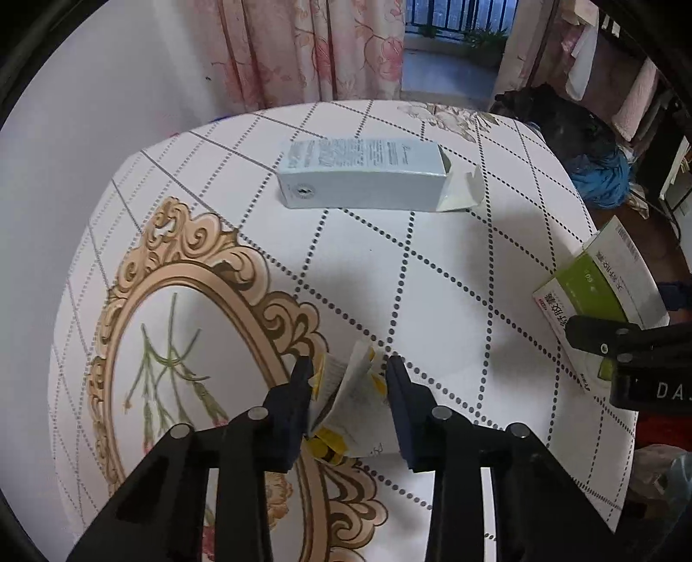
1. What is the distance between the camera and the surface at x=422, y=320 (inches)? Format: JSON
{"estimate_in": 5.6}
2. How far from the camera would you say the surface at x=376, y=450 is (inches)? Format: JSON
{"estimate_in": 4.2}
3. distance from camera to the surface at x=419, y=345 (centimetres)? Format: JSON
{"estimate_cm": 13.7}
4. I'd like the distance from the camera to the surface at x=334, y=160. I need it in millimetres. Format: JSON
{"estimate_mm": 147}
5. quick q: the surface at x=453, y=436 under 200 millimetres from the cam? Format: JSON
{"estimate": true}
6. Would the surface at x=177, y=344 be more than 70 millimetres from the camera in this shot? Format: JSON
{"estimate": true}
